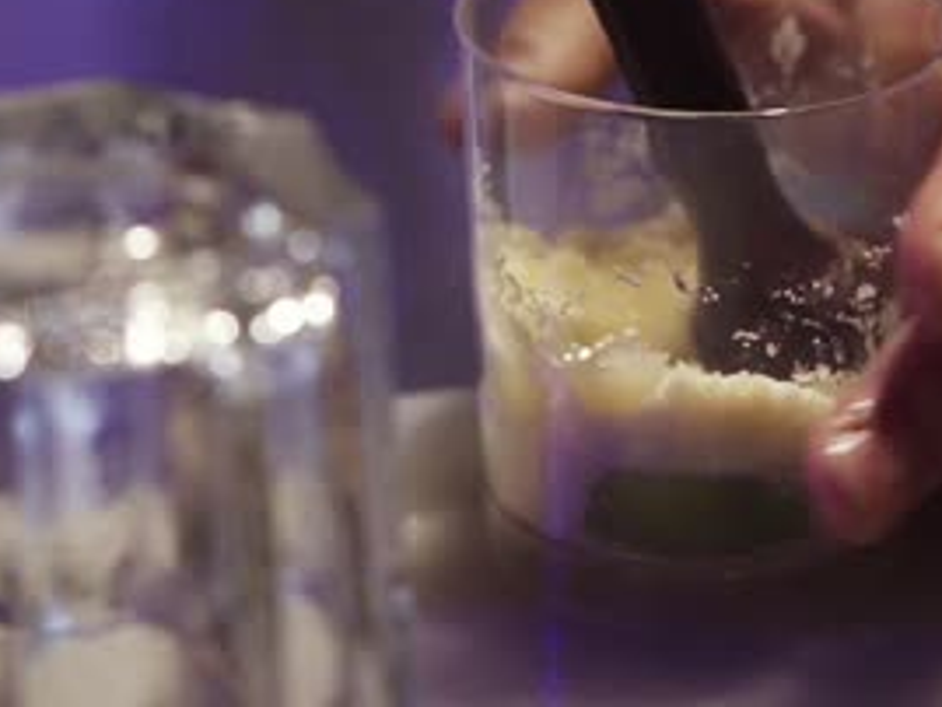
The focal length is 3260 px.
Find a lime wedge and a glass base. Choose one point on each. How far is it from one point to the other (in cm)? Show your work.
Lime wedge: at (695, 516), depth ≈ 52.5 cm
Glass base: at (646, 572), depth ≈ 53.3 cm
Difference across the image ≈ 1.3 cm
Depth difference = 53.3 - 52.5 = 0.8 cm
Distance = √(difference across the image² + depth difference²) = √(1.3² + 0.8²) = 1.5 cm
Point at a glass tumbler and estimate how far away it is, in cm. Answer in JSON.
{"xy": [649, 225], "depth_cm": 54.6}
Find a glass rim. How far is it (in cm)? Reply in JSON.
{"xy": [688, 113], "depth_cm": 50.7}
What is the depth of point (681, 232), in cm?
53.6
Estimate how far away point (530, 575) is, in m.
0.542
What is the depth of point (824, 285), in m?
0.528
